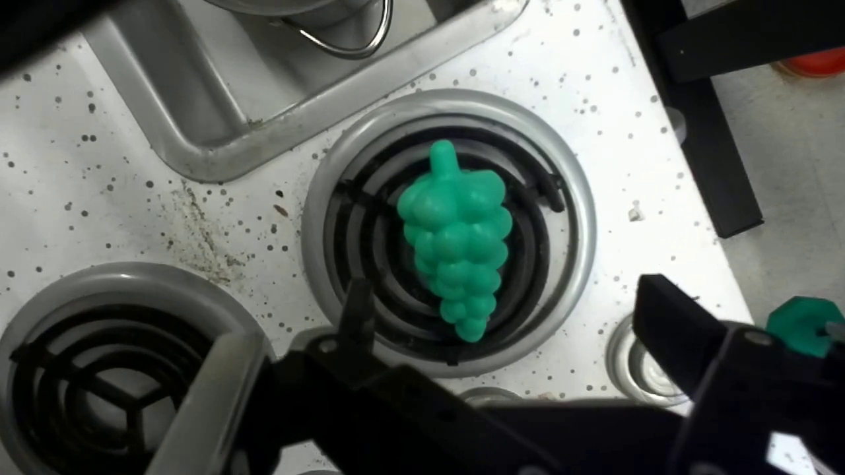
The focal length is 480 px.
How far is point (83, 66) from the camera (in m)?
0.222
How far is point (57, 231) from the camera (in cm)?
23.5
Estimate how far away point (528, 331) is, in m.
0.233
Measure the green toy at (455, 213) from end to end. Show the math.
Physical size: about 8.1 cm
Edge pixels: (437, 142), (485, 328)
Size in the image = sqrt((485 - 437)^2 + (328 - 142)^2) = 192 px
